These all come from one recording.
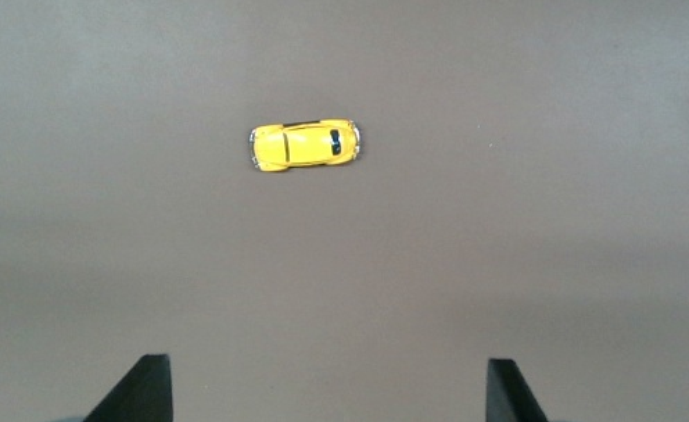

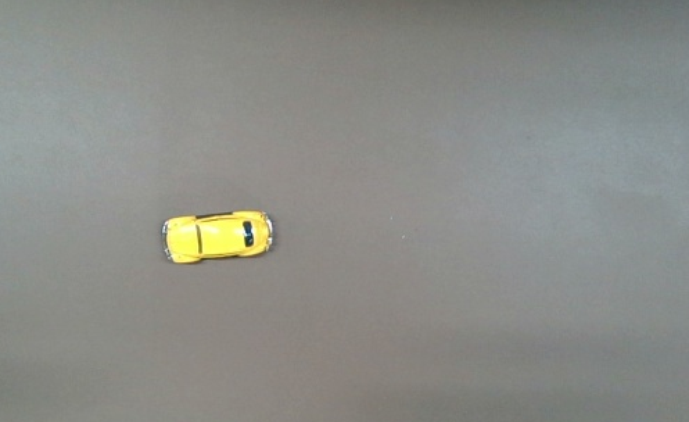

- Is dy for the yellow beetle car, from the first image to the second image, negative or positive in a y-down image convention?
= positive
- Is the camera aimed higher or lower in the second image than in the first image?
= higher
